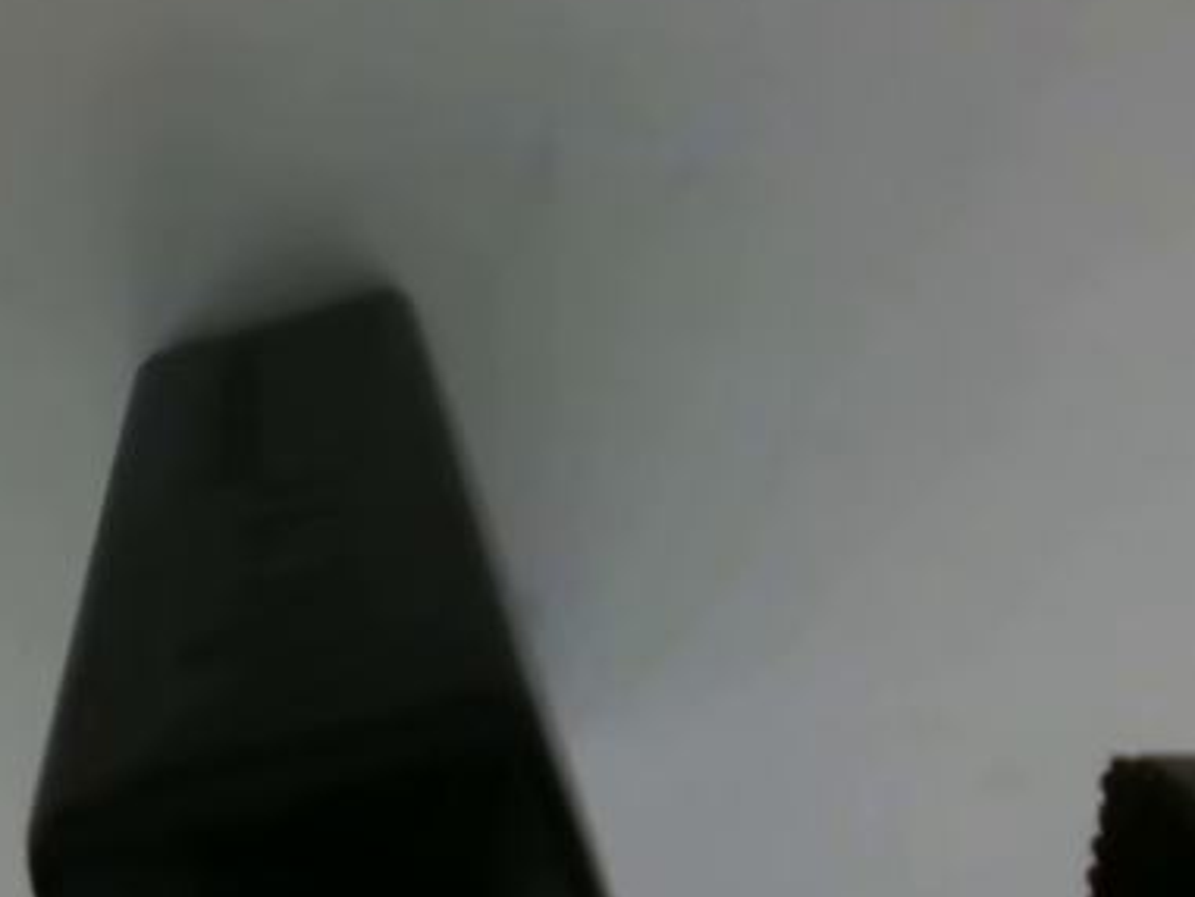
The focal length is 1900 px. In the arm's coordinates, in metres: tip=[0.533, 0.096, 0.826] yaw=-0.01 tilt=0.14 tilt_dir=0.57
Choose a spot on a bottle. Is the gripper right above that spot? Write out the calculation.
Bottle: at (305, 704)
Going straight down, the gripper lands at: (481, 826)
Gap right in the picture ≈ -0.011 m
Gap up in the picture ≈ 0.006 m
Picture right, in the arm's axes = (cos(yaw), sin(yaw)) = (cos(-0.01), sin(-0.01)) = (1.000, -0.010)
Picture up, in the arm's axes = (-sin(yaw), cos(yaw)) = (0.010, 1.000)
Move = gap right · picture right + gap up · picture up = -0.011 · (1.000, -0.010) + 0.006 · (0.010, 1.000) = (-0.011, 0.006) m
Target = tip + move = (0.533, 0.096) + (-0.011, 0.006) = (0.522, 0.102) m
Distance to move = √((-0.011)² + 0.006²) = 0.013 m
Lined up (within 0.02 m)? 0.013 < 0.02, so yes
